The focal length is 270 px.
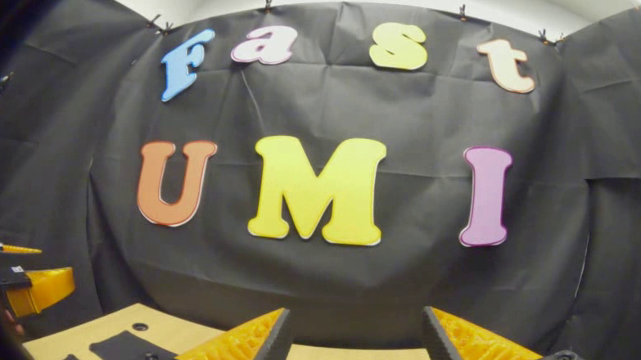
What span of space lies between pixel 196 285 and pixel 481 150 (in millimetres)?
854

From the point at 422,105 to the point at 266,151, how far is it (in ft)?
1.373

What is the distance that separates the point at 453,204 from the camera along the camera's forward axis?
55.7 centimetres

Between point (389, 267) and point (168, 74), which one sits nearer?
point (389, 267)

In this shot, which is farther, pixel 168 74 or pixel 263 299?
pixel 168 74

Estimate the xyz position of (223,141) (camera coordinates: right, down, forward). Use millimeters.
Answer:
(-266, -120, 675)

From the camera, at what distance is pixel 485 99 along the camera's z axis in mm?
596

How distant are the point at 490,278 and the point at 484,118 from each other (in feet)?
1.585

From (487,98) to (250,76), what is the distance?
66.7 cm

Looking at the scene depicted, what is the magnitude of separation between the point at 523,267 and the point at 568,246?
192 mm

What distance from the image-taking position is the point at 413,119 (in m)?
0.612

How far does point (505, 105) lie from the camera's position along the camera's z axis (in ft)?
1.918

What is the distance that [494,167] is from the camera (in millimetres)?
558

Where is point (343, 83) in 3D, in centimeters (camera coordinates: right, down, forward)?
(5.3, -28.9, 65.0)

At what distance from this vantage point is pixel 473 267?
526 mm

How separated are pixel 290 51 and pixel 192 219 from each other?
1.955ft

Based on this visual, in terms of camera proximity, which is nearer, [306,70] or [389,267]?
[389,267]

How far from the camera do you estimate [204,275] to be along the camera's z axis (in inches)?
23.89

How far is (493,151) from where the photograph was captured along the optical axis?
0.565m

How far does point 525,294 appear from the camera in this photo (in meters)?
0.486

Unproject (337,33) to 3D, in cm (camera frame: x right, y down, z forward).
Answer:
(3.3, -50.0, 67.7)
